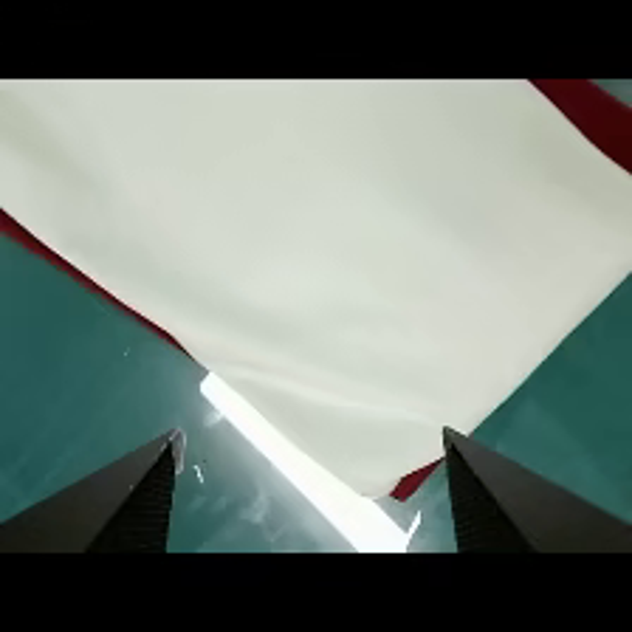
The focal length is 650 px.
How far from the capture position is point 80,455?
0.378m

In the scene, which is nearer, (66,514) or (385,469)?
(66,514)

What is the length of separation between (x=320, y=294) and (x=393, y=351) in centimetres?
4.6

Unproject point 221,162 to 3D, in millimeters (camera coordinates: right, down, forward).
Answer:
(-26, -93, 316)

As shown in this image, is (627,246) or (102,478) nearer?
(102,478)

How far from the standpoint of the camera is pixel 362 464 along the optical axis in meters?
0.342

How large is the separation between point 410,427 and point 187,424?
122 millimetres

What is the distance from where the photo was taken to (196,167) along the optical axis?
320 millimetres

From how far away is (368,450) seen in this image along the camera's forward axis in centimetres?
34.0

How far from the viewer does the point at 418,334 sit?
0.316m

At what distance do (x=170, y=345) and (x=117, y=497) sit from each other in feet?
0.763

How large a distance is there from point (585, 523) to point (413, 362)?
0.676ft

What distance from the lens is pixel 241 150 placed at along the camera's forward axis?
0.314 m

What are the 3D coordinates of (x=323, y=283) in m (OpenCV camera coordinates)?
(0.024, -0.033, 0.319)

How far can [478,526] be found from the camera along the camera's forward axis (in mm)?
147

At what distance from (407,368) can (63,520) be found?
23.4cm

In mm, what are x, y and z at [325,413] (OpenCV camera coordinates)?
(27, 33, 338)

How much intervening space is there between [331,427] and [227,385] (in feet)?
0.197

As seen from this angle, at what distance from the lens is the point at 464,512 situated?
0.156 m

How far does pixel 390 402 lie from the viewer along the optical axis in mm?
330
